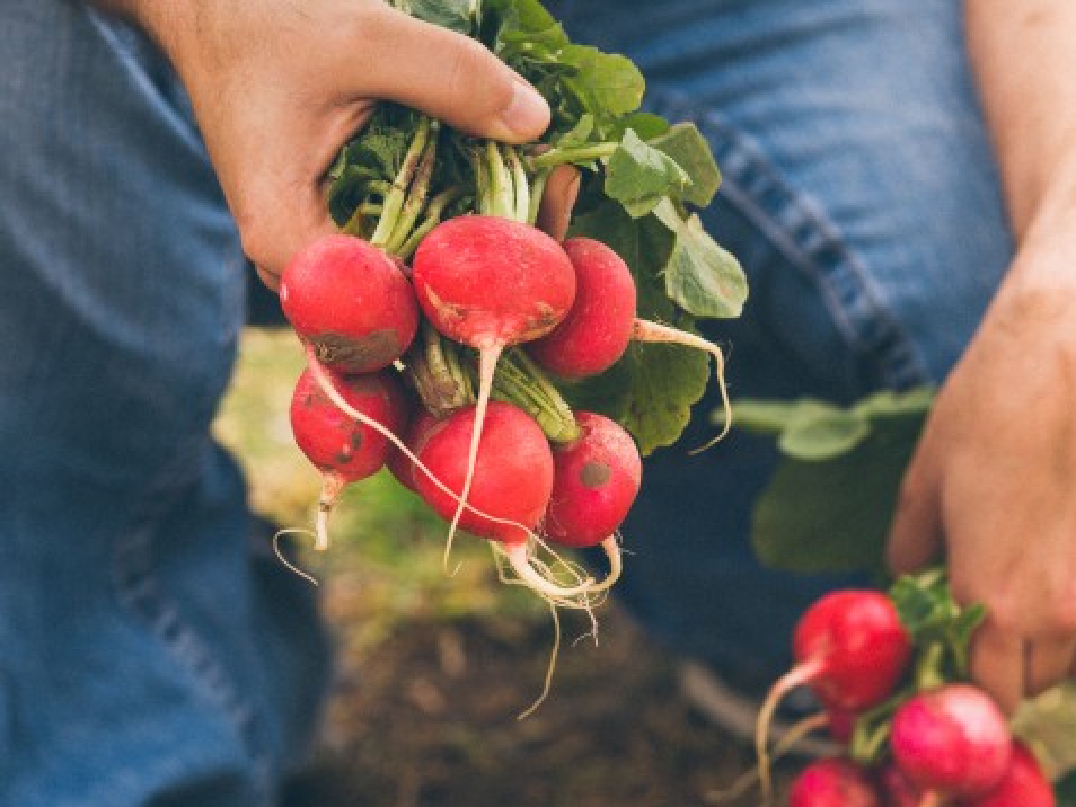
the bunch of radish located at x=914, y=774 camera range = 80 centimetres
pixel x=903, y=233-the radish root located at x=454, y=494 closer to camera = The radish root located at x=454, y=494
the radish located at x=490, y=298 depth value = 60 centimetres
